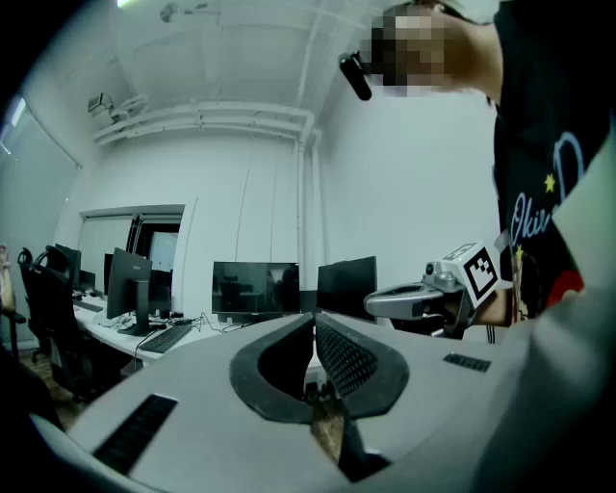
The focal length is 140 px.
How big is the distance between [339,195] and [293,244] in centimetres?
71.8

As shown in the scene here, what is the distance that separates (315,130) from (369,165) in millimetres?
911

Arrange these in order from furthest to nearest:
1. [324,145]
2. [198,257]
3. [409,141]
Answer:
[324,145]
[198,257]
[409,141]

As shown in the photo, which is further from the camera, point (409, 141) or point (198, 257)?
point (198, 257)

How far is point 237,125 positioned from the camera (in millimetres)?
1356

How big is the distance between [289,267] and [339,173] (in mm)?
1181

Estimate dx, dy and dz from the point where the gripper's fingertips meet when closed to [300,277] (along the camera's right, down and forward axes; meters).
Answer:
(-0.102, 0.234, 1.156)

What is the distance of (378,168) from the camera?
3.246 ft

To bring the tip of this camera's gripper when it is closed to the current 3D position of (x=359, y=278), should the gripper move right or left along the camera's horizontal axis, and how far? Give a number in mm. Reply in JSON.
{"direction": "right", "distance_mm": 240}

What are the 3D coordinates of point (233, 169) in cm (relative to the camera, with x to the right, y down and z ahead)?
(-84.5, -81.9, 136.4)

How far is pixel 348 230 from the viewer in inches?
51.52

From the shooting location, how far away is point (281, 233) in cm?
134.2

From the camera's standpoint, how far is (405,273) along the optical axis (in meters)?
0.756

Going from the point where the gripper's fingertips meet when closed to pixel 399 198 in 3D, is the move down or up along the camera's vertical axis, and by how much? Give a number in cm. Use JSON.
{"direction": "up", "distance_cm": 35.0}

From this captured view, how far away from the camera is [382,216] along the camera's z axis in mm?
954

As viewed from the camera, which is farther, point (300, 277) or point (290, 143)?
point (290, 143)

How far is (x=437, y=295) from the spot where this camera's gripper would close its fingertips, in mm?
147

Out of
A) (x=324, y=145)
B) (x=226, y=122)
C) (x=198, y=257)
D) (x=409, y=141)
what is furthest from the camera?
(x=324, y=145)

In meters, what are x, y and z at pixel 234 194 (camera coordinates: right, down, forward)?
(-0.766, -0.512, 1.305)

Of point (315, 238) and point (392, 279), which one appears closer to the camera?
point (392, 279)

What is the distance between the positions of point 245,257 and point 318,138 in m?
1.614

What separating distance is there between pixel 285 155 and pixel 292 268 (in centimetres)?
139.2

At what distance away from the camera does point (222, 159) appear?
4.458ft

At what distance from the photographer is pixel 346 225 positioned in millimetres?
1340

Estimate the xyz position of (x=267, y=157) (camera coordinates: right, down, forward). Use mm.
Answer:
(-520, -1035, 1519)

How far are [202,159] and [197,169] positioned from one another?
0.542ft

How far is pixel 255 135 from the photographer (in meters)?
1.539
